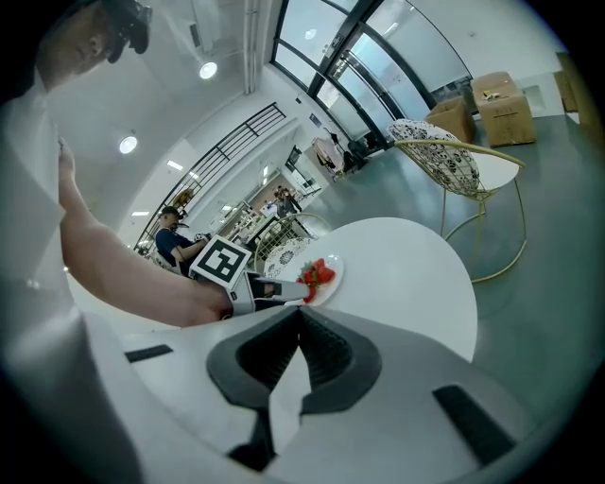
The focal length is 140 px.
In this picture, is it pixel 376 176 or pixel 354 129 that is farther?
pixel 354 129

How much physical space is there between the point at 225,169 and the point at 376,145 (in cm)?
457.0

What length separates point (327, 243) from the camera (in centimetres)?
41.6

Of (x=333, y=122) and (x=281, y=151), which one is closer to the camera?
(x=333, y=122)

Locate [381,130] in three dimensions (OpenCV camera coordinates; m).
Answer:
(2.037, -2.754, 2.841)

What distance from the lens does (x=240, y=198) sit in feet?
14.99

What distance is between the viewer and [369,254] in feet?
0.85

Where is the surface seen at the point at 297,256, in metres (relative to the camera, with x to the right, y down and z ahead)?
(-0.014, 0.062, 0.498)

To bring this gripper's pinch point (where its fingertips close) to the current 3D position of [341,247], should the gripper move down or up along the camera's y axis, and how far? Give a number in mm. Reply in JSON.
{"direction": "up", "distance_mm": 33}

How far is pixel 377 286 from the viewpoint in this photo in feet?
0.65

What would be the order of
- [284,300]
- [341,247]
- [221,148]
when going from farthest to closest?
[221,148]
[341,247]
[284,300]

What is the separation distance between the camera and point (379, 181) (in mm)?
2367

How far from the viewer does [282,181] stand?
16.836 ft

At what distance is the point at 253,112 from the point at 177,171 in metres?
3.32

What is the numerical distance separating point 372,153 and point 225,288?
476.3 cm

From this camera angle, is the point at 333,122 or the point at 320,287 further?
the point at 333,122

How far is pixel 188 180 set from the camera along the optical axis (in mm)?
3848

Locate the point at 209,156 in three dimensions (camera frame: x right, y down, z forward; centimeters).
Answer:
(-306.3, -275.9, 389.6)

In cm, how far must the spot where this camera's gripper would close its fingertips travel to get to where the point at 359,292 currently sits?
15.1

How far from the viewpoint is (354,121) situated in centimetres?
314.6

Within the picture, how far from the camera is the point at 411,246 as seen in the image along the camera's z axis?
199mm

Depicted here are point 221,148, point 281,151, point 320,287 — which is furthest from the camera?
point 281,151

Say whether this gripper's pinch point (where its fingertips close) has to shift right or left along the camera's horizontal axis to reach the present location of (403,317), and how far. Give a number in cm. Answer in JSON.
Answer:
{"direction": "right", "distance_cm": 12.9}

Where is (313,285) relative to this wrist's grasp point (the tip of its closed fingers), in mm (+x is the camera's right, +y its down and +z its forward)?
(32, 45, 183)

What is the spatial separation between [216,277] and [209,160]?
214.25 inches

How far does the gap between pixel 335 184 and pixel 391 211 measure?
2.86m

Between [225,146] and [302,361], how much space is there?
5594mm
